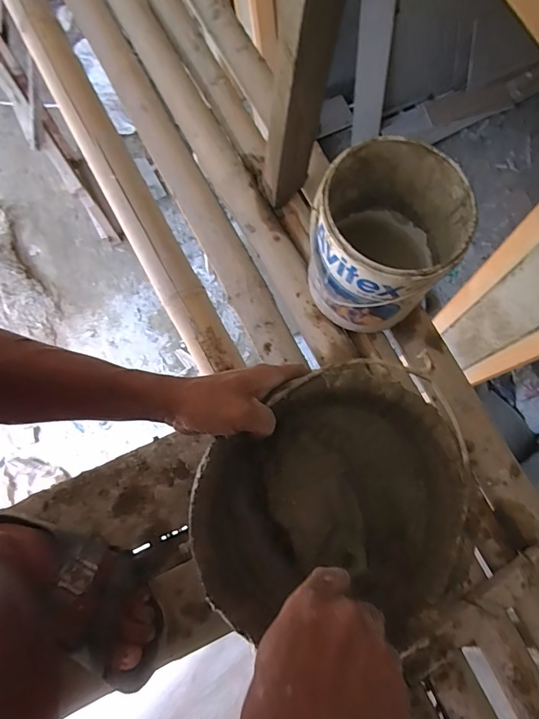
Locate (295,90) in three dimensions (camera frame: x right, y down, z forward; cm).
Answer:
(3.4, -32.6, 51.2)

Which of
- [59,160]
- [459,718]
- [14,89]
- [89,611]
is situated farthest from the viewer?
[59,160]

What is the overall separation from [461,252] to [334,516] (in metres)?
0.320

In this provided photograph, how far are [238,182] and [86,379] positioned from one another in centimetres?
47.6

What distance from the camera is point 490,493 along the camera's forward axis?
579 millimetres

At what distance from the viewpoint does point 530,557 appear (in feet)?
1.712

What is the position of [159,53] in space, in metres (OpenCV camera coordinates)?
(-0.202, -0.571, 0.815)

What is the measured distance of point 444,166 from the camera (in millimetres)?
501

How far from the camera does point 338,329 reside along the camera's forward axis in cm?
63.3

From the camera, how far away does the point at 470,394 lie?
1.958ft

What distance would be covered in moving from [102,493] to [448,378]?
0.510m

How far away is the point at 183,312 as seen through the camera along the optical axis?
2.131 ft

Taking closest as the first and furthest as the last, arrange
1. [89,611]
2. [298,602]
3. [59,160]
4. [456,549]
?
[298,602] → [456,549] → [89,611] → [59,160]

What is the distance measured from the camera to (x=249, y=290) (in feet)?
2.187

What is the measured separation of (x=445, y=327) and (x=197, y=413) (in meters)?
0.932

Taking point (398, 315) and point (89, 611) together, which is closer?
point (89, 611)

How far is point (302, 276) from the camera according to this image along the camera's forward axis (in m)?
0.650

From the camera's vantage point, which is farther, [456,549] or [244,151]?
[244,151]

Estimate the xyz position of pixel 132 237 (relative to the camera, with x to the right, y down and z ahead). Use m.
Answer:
(-0.211, -0.189, 0.672)

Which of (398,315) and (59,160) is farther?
(59,160)

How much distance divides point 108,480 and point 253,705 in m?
0.381

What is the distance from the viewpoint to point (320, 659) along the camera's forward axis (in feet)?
0.666
